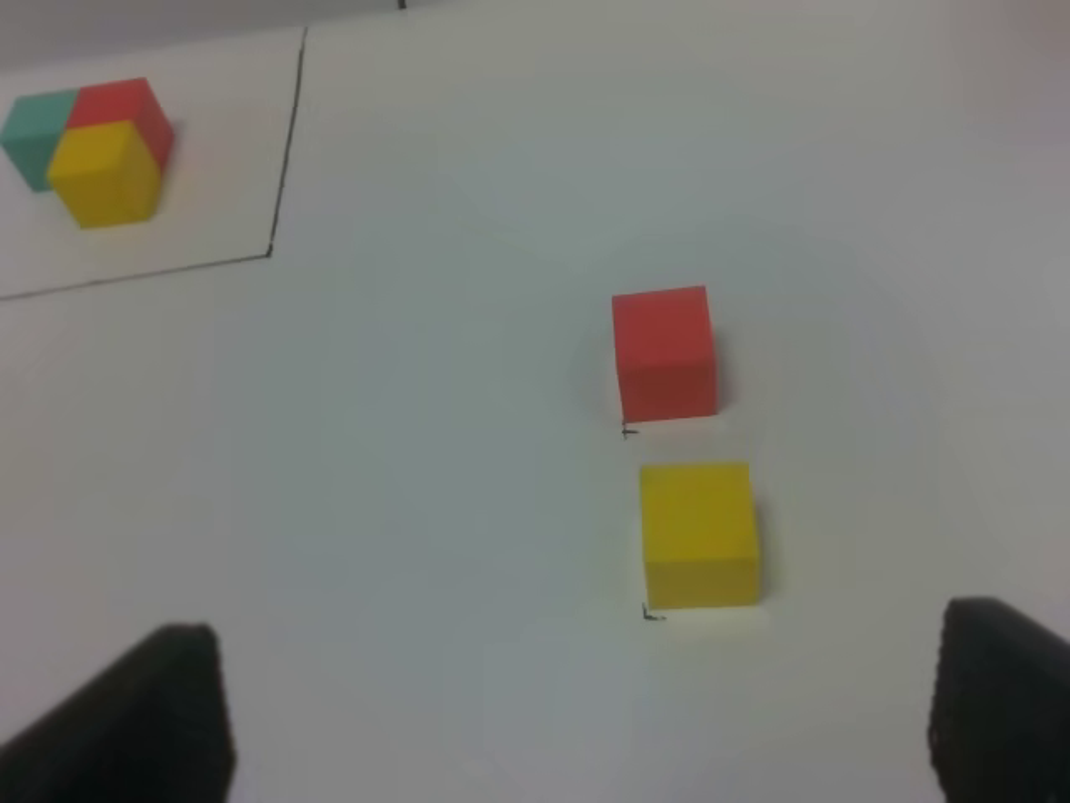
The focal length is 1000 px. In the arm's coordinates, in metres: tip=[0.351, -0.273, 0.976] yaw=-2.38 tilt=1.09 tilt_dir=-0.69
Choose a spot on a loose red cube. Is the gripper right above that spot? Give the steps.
Loose red cube: pixel (667, 352)
Going straight down, the gripper lands: below the image
Offset right in the image ≈ 0.007 m
Offset up in the image ≈ 0.224 m
Image right, in the arm's axes = (cos(yaw), sin(yaw)) = (cos(-2.38), sin(-2.38)) = (-0.724, -0.690)
Image up, in the arm's axes = (-sin(yaw), cos(yaw)) = (0.690, -0.724)
Move = offset right × image right + offset up × image up = 0.007 × (-0.724, -0.690) + 0.224 × (0.690, -0.724) = (0.149, -0.167) m
Goal = tip + move = (0.351, -0.273) + (0.149, -0.167) = (0.500, -0.440) m
Length of the move = √(0.149² + (-0.167)²) = 0.224 m
Lined up (within 0.02 m)? 0.224 ≥ 0.02, so no
